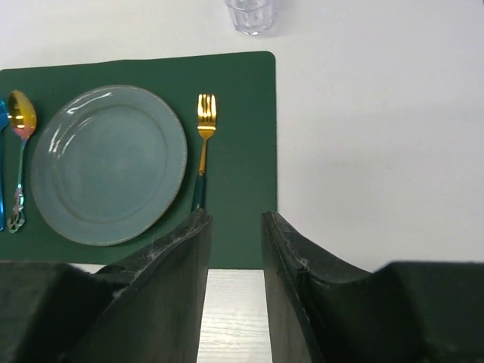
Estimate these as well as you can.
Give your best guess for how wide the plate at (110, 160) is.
22.0 cm
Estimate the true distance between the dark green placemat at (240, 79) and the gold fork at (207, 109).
6.5 cm
